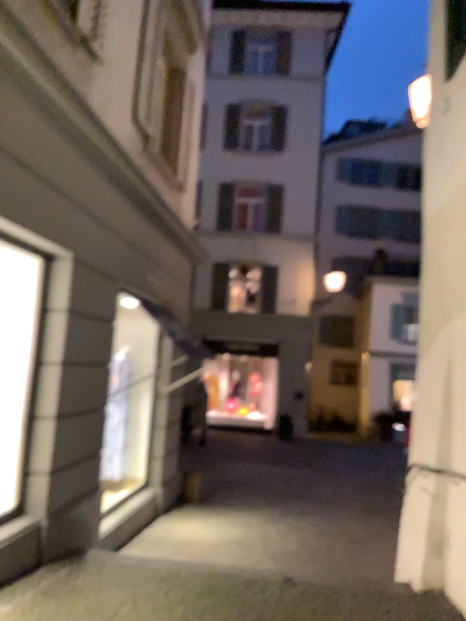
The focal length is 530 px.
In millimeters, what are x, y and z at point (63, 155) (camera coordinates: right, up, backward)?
(-1173, 1032, -3656)

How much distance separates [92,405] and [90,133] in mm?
2165

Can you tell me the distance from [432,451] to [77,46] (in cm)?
413

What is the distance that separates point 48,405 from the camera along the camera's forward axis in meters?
3.95

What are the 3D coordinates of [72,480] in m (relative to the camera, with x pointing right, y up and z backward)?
(-1.26, -1.40, -4.16)

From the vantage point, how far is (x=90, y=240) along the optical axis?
4.25 meters

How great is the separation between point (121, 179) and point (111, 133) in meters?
0.40

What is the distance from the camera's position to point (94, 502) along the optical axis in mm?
4367

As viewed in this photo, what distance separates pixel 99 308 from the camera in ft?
14.8

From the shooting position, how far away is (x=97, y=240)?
14.4 ft

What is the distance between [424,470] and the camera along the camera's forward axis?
4168 mm

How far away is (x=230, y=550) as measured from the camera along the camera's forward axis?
419cm

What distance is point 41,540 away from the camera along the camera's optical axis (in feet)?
12.4

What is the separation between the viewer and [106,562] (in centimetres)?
378

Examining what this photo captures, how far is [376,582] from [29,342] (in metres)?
3.14

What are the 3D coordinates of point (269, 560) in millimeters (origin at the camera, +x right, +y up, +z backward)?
(288, -1977, -4055)

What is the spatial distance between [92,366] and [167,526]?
167 centimetres

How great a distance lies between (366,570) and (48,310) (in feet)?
10.3
